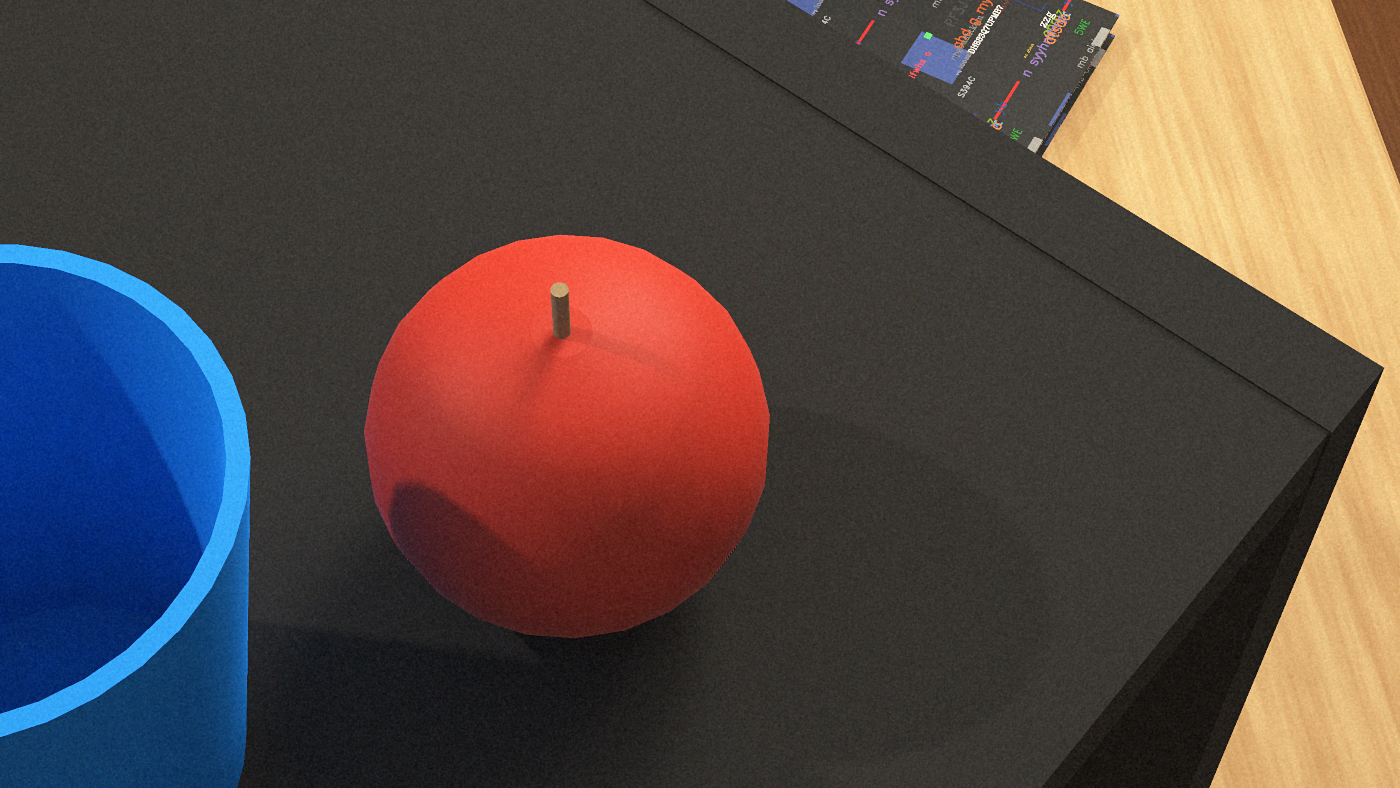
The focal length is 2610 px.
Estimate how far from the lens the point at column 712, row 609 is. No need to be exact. The point at column 712, row 609 has a depth from the camera of 0.41 meters.
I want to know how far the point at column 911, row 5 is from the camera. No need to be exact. The range from the camera to the point at column 911, row 5 is 0.87 meters.
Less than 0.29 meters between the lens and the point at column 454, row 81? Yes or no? no
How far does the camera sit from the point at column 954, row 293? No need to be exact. The point at column 954, row 293 appears at a camera distance of 0.44 meters.
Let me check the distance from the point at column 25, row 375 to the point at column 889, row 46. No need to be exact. A string stretched from the point at column 25, row 375 to the point at column 889, row 46 would measure 0.54 meters.
